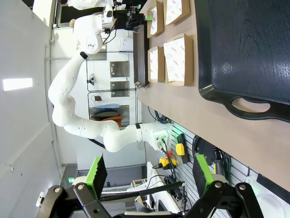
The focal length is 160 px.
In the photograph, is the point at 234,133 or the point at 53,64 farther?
the point at 53,64

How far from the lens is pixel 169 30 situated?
1.728ft

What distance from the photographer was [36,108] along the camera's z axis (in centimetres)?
299.1

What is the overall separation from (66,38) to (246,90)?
15.166ft

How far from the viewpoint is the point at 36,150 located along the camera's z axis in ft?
8.948

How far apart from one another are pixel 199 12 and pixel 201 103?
22.3cm

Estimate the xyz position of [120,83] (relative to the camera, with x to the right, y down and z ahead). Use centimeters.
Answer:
(-70.0, -75.0, 419.6)

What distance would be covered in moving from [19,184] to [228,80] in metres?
2.964

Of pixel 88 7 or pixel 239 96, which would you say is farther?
pixel 88 7

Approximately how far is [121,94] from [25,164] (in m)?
2.855

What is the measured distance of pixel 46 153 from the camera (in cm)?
320.4

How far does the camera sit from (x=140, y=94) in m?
1.033

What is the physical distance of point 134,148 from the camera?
4524 mm

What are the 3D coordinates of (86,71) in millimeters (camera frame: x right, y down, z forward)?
(-1592, -1066, 3983)

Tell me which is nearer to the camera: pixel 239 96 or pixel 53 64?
pixel 239 96

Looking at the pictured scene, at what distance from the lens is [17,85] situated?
7.277 feet

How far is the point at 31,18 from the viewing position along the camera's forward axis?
246.1 cm

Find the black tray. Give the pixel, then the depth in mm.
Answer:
(244, 45), 237 mm
